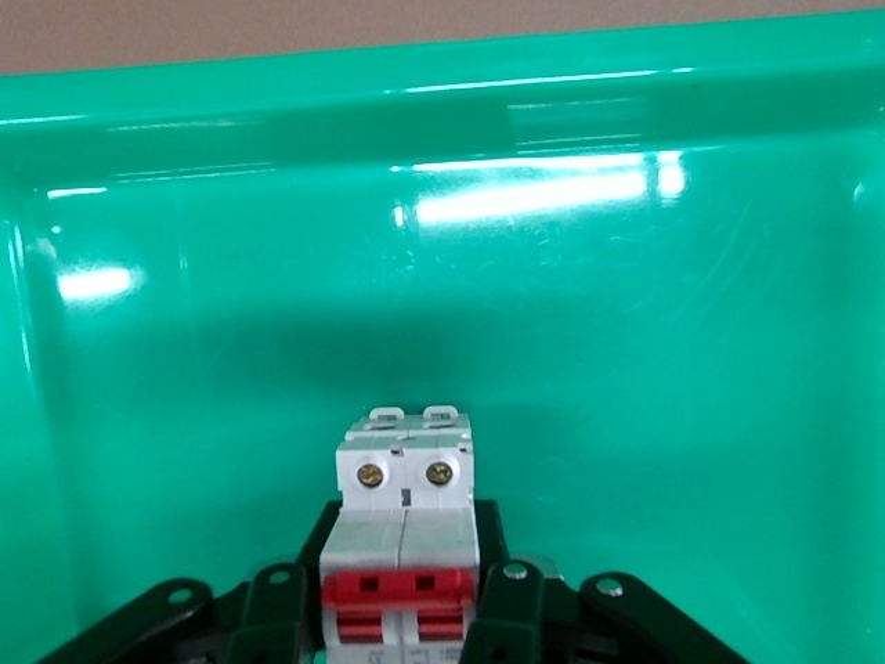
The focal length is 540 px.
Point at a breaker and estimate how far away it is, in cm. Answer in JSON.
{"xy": [401, 552], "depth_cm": 11.9}
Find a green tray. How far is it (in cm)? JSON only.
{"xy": [603, 242], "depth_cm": 17.1}
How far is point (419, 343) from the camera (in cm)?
17.6
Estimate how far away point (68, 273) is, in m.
0.175
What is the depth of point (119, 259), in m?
0.174
